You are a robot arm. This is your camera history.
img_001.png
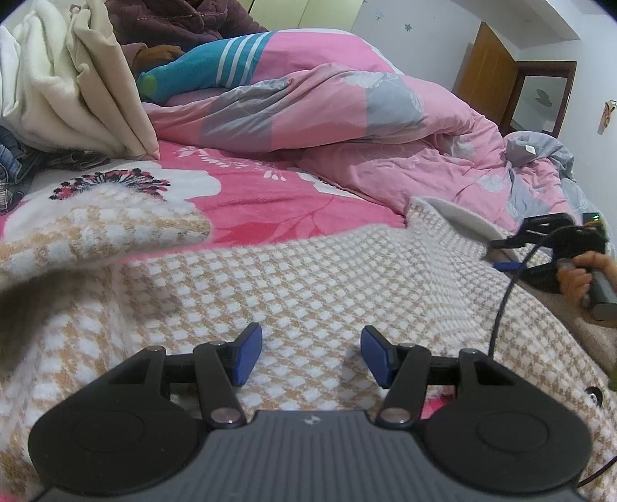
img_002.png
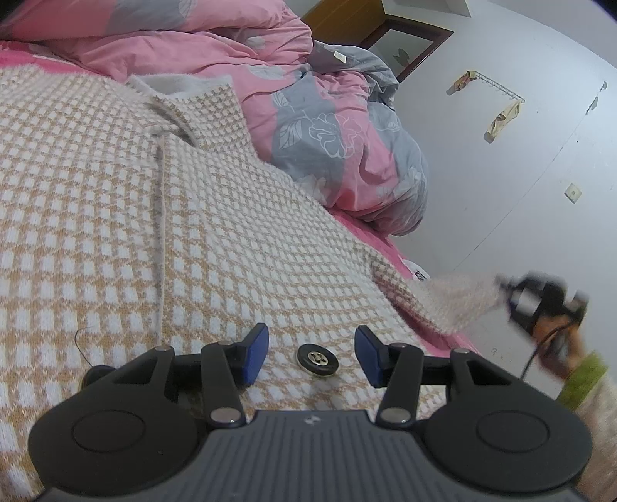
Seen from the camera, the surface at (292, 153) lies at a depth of 16.9 inches.
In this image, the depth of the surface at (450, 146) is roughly 57.7 inches.
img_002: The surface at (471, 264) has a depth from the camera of 52.3 inches.
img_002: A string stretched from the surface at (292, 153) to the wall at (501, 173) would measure 55.3 inches.
